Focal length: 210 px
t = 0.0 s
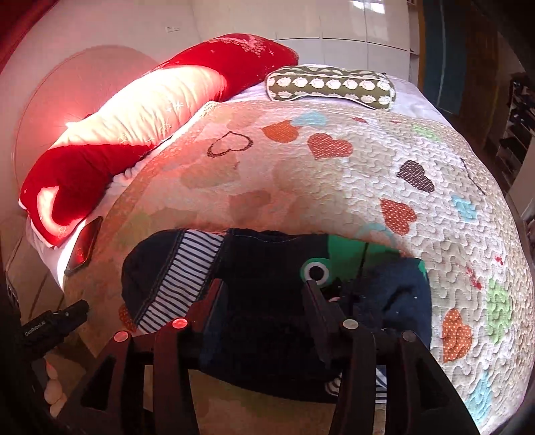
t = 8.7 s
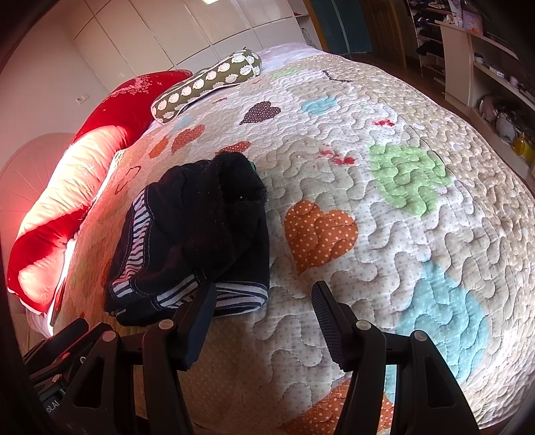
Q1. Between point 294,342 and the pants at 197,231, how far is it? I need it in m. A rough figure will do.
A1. The direct distance between the pants at 197,231 and point 294,342 works out to 0.10 m.

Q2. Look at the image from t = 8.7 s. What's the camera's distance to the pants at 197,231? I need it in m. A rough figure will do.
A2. The distance between the lens and the pants at 197,231 is 0.13 m.

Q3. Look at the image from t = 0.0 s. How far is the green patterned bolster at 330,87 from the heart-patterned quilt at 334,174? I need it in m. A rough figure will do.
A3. The distance from the green patterned bolster at 330,87 to the heart-patterned quilt at 334,174 is 0.39 m.

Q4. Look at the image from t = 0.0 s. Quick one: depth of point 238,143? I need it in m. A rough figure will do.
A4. The z-distance from the camera to point 238,143 is 0.42 m.

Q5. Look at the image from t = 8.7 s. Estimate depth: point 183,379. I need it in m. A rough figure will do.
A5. The z-distance from the camera to point 183,379 is 0.13 m.

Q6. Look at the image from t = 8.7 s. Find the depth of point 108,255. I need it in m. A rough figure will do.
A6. The camera sees point 108,255 at a depth of 0.28 m.

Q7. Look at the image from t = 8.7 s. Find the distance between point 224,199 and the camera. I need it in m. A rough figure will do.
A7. The range from the camera to point 224,199 is 0.14 m.

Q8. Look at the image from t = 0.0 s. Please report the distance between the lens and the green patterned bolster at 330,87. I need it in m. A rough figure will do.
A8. Measured from the camera, the green patterned bolster at 330,87 is 0.47 m away.

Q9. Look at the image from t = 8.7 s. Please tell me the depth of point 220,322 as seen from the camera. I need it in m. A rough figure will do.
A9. Relative to the camera, point 220,322 sits at a depth of 0.15 m.

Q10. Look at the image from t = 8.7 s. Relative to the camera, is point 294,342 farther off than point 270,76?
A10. Nope

